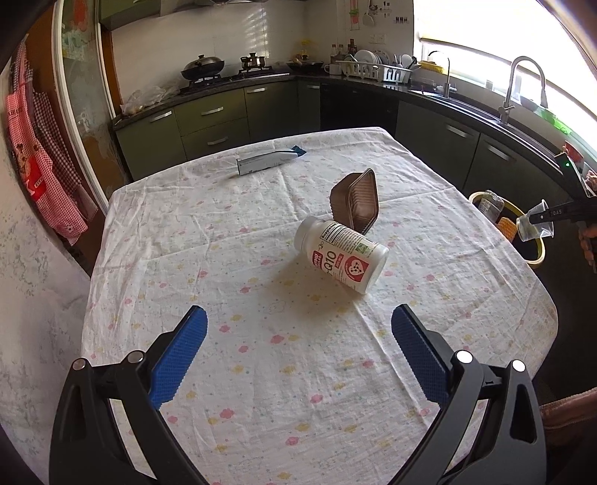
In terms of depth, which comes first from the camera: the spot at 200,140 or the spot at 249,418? spot at 249,418
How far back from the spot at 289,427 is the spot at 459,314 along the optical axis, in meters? 0.049
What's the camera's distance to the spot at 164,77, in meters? 1.177
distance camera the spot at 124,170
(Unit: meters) 1.091
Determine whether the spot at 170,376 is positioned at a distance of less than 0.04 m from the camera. nope
